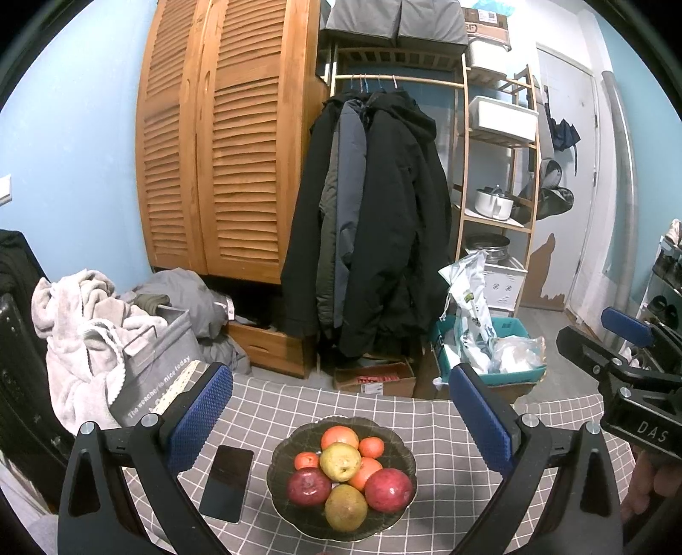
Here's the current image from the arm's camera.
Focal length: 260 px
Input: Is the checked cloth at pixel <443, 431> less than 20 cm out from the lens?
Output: No.
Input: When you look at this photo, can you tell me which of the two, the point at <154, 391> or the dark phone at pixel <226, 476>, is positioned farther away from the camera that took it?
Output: point at <154, 391>
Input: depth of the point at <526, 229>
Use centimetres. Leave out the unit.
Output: 74.2
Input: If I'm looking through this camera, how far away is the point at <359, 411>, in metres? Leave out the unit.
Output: 0.489
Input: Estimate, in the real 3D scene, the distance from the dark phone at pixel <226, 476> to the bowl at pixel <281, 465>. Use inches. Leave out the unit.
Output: 4.3
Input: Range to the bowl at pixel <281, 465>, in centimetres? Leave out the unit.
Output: 35.9
